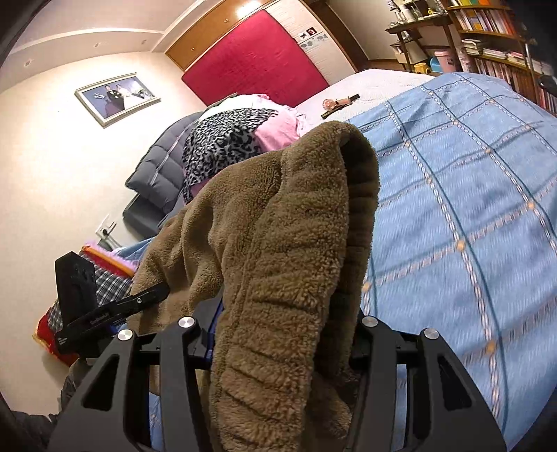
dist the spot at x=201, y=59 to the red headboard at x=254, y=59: 0.9 m
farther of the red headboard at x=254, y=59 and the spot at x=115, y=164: the red headboard at x=254, y=59
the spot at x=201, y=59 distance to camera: 2.5 m
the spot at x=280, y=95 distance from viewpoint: 2.8 m
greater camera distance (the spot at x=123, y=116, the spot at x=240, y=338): the spot at x=123, y=116
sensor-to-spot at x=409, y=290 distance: 0.2 m
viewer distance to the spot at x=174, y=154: 1.7 m
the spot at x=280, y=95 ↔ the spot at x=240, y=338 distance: 3.4 m
